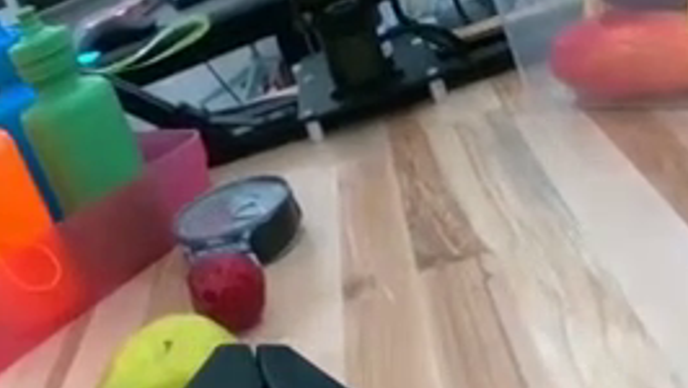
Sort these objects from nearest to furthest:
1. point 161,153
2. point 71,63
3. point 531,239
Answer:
point 531,239 → point 71,63 → point 161,153

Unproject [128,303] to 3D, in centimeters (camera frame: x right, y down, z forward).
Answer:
(-15.0, 7.6, 56.3)

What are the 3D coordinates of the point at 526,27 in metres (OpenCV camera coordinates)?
(0.118, -0.111, 0.606)

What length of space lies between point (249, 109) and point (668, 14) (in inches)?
15.93

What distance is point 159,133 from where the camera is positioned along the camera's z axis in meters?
0.664

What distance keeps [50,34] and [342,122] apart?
0.942 ft

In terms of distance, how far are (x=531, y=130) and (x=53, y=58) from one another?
1.101 feet

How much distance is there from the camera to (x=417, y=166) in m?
0.626

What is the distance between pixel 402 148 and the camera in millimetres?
667

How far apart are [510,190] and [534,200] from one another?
2.6 centimetres

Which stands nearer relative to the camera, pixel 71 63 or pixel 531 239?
pixel 531 239

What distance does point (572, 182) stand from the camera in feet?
1.746

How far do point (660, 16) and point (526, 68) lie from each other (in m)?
0.100

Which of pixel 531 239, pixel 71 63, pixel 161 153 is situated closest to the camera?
pixel 531 239

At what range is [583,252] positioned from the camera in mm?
458

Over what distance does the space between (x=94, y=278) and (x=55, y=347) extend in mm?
61

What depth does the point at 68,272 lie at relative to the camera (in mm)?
556

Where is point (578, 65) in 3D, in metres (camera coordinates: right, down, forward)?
(0.149, -0.083, 0.599)

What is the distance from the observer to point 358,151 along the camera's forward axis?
0.692m

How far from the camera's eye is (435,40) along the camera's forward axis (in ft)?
2.595

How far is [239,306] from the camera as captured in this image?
471mm
